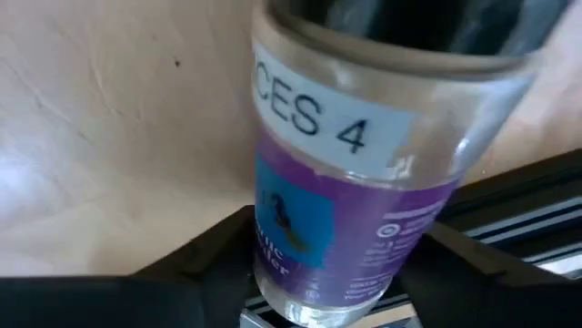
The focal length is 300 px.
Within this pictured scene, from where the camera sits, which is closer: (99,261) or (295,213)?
(295,213)

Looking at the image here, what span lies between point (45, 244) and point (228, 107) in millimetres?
94

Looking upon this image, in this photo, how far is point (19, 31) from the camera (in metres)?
0.066

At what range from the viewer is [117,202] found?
10.6 cm

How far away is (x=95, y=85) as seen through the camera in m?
0.077

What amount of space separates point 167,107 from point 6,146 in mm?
47

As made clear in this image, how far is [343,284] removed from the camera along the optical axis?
3.07 inches

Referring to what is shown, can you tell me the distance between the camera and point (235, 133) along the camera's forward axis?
9.5cm

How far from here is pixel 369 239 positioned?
0.066 meters

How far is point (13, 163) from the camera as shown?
8.8 cm

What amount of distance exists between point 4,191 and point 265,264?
0.287ft

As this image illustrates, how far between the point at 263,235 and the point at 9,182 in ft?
0.273

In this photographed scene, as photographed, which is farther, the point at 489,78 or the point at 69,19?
the point at 69,19

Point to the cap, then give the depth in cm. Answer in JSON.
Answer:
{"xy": [400, 29], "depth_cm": 4.5}

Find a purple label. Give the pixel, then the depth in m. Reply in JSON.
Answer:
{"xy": [355, 182], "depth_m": 0.058}

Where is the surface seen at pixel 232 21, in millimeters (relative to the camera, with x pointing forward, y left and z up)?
(73, 15, 36)

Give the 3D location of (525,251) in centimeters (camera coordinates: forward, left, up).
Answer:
(15.1, -12.0, -4.4)

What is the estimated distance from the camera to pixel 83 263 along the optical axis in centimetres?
12.6
